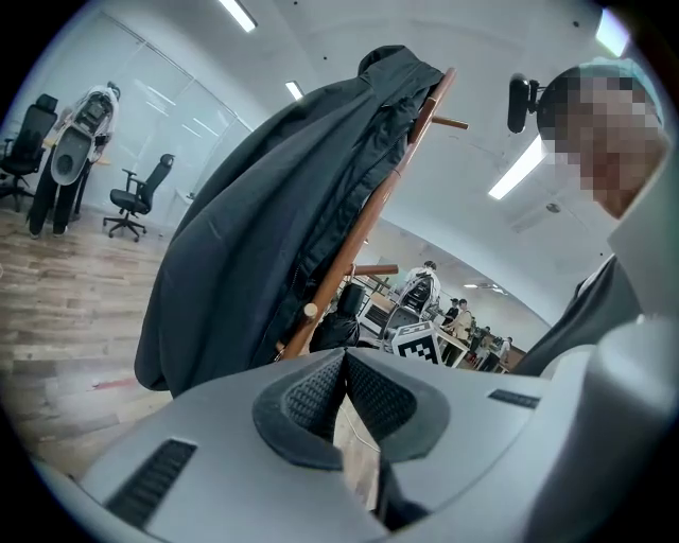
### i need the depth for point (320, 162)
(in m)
0.197 metres

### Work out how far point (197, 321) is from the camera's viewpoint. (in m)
0.156 metres

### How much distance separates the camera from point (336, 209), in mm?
239 millimetres

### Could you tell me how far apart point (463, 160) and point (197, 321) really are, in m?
3.444 metres

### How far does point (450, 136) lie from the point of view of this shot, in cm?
169.0 centimetres

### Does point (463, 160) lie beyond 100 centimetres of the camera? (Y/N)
Y

